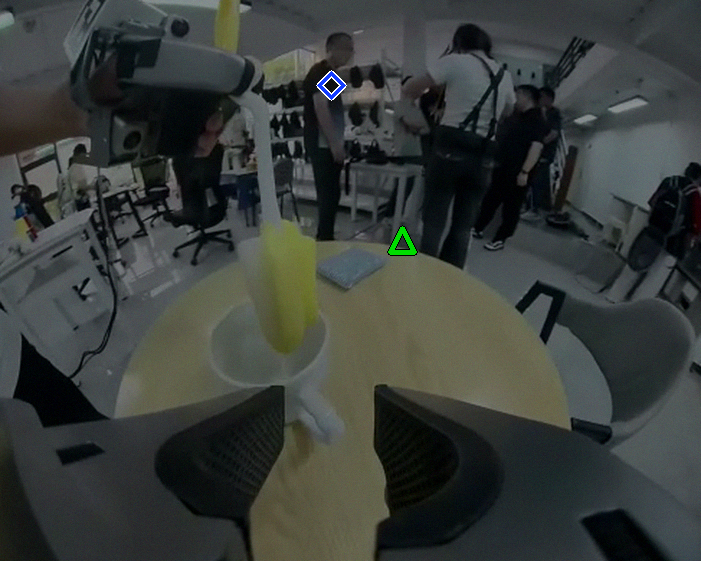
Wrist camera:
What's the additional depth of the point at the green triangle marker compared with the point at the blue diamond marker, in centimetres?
102.3
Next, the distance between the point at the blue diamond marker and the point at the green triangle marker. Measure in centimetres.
157.8
